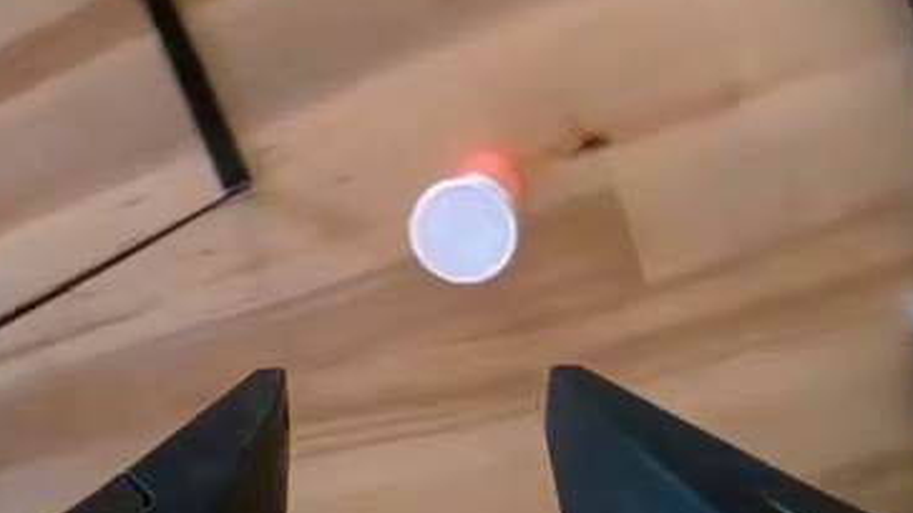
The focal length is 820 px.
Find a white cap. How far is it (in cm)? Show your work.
Pixel: (464, 227)
Endpoints: (411, 228), (516, 228)
Size in the image = 516 - 411 = 105 px
True size ≈ 2.6 cm
Depth = focal length * true size / size in the image = 820 * 2.6 / 105 = 20.3 cm
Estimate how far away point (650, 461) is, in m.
0.077
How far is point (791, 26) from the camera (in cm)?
23.1
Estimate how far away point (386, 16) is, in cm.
25.8
